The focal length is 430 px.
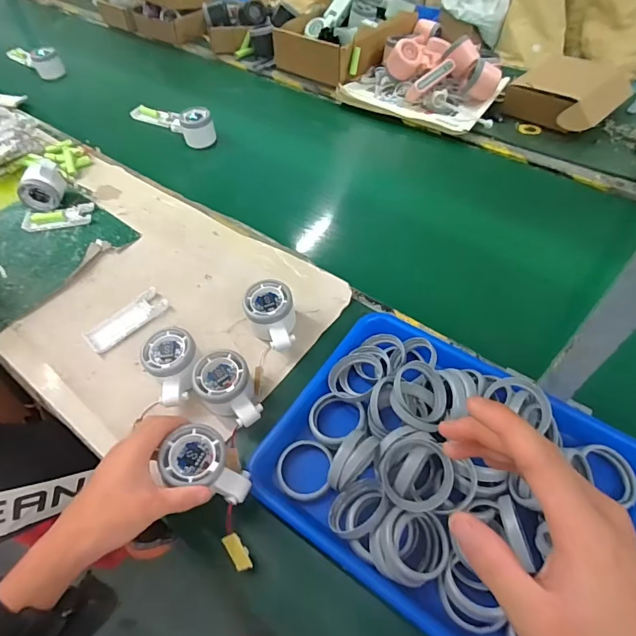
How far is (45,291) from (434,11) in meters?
2.23

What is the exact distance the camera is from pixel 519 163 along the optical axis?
72.0 centimetres

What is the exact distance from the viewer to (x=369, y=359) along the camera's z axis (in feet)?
1.54

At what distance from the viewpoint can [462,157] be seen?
784 mm

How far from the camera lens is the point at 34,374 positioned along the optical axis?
1.664ft

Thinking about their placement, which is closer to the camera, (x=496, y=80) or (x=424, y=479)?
(x=424, y=479)

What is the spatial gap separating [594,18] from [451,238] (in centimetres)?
184.1

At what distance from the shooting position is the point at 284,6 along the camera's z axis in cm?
93.4

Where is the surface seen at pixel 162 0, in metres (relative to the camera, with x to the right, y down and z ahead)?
(-0.376, -0.769, 1.051)

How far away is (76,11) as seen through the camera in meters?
1.26

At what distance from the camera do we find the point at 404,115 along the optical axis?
2.642 ft

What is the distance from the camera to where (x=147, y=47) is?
42.48 inches

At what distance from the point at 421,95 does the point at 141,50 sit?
72.5cm

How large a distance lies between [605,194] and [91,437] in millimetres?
758

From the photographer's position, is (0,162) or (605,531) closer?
(605,531)

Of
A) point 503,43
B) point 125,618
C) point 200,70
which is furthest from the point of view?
point 503,43

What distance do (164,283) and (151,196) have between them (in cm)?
19.3

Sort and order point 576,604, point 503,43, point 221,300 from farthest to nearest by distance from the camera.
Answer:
1. point 503,43
2. point 221,300
3. point 576,604

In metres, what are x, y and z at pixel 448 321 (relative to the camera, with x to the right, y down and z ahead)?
(0.273, 0.007, 0.908)

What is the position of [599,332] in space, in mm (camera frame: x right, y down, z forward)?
(230, 12, 353)

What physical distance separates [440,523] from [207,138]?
0.72m

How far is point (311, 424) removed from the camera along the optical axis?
1.456ft

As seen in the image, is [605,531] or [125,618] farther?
[125,618]
